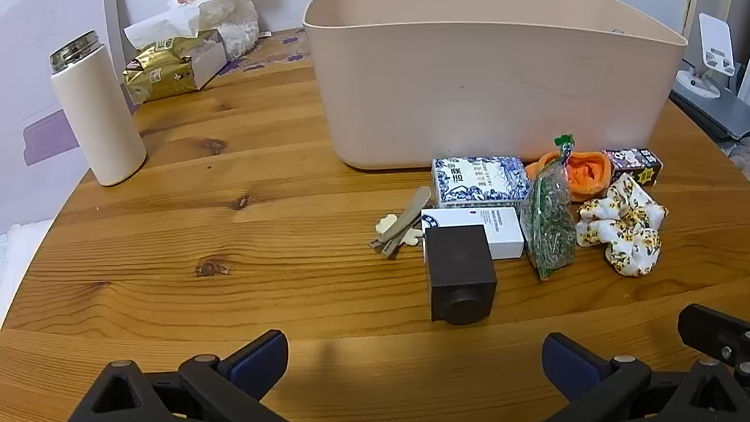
I'm curious how long the black cube box at pixel <457, 255> is. [centimetres] -> about 5.1 centimetres
Can you tell me whether the gold tissue pack or the white box at pixel <503, 234> is closer to the camera? -> the white box
Find the true width of the black cube box at pixel <457, 255>. [centimetres] -> about 3.3 centimetres
How far away does the black cube box at pixel <457, 255> sit from the point where this was shot in centimetres? -> about 19.4 centimetres
